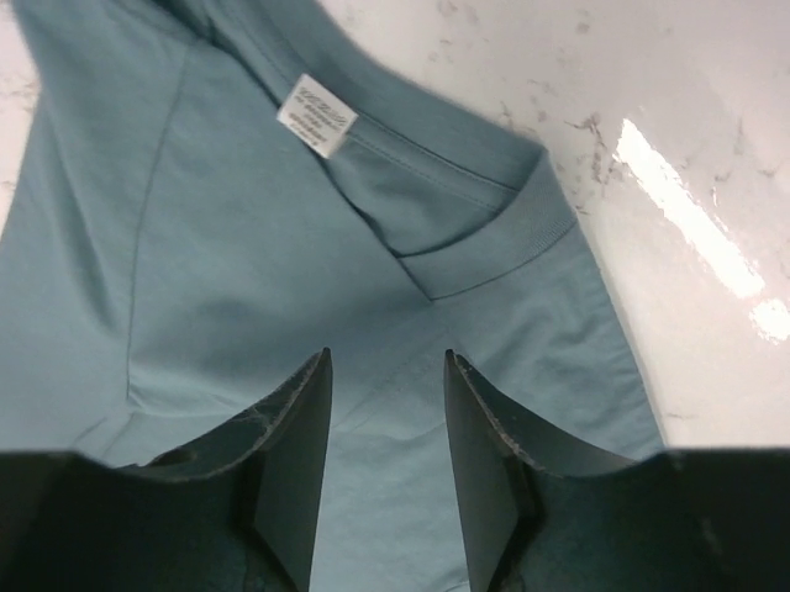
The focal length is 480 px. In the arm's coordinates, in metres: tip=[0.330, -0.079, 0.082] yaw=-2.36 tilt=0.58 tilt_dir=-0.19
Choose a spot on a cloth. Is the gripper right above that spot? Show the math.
Cloth: at (185, 252)
Where the gripper would land: (441, 287)
Offset right in the image ≈ -0.133 m
Offset up in the image ≈ 0.004 m
Image right, in the arm's axes = (cos(yaw), sin(yaw)) = (cos(-2.36), sin(-2.36)) = (-0.710, -0.704)
Image up, in the arm's axes = (-sin(yaw), cos(yaw)) = (0.704, -0.710)
Move = offset right · image right + offset up · image up = -0.133 · (-0.710, -0.704) + 0.004 · (0.704, -0.710) = (0.097, 0.091) m
Goal = tip + move = (0.330, -0.079) + (0.097, 0.091) = (0.427, 0.012) m
Length of the move = √(0.097² + 0.091²) = 0.133 m
Lined up (within 0.02 m)? 0.133 ≥ 0.02, so no
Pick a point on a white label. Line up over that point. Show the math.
White label: at (314, 114)
Where the gripper would land: (441, 287)
Offset right in the image ≈ -0.047 m
Offset up in the image ≈ 0.071 m
Image right, in the arm's axes = (cos(yaw), sin(yaw)) = (cos(-2.36), sin(-2.36)) = (-0.710, -0.704)
Image up, in the arm's axes = (-sin(yaw), cos(yaw)) = (0.704, -0.710)
Move = offset right · image right + offset up · image up = -0.047 · (-0.710, -0.704) + 0.071 · (0.704, -0.710) = (0.083, -0.017) m
Goal = tip + move = (0.330, -0.079) + (0.083, -0.017) = (0.413, -0.096) m
Length of the move = √(0.083² + (-0.017)²) = 0.085 m
Lined up before the move (within 0.02 m)? 0.085 ≥ 0.02, so no
